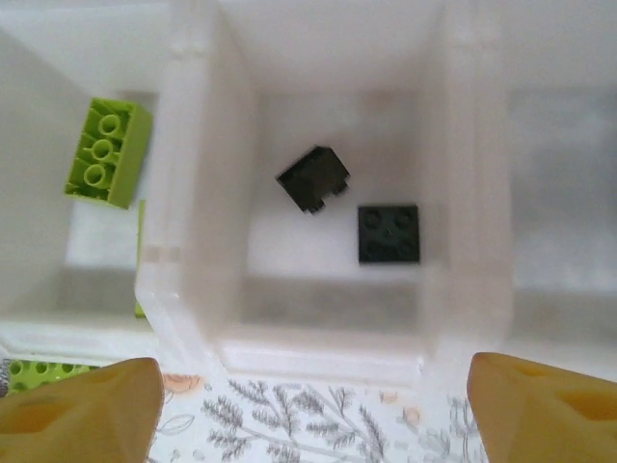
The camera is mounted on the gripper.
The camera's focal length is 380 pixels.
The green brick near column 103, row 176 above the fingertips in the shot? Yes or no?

Yes.

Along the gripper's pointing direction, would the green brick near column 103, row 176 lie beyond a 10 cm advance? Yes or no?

yes

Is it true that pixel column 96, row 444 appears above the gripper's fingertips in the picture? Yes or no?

No.

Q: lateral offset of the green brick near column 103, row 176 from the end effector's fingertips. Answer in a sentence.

Compared with the fingertips, the green brick near column 103, row 176 sits off to the side by 12 cm to the left.

